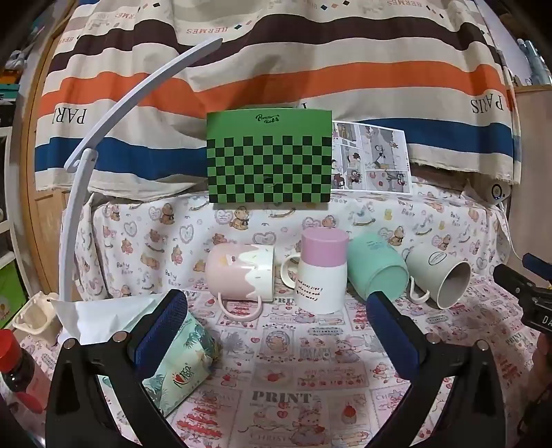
From where this photo was taken, how far away is the green checkered box? Use millimetres. Roughly is fine.
Answer: 273mm
Check whether the distance from the camera to the pale grey-white mug is below 530mm.
Answer: yes
Find the tissue pack and give the pixel.
Answer: <179, 362>
Where in the image do you see the comic sheet, and how far from the camera (in millimetres)?
Answer: <371, 160>, 396mm
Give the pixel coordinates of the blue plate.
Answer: no blue plate visible
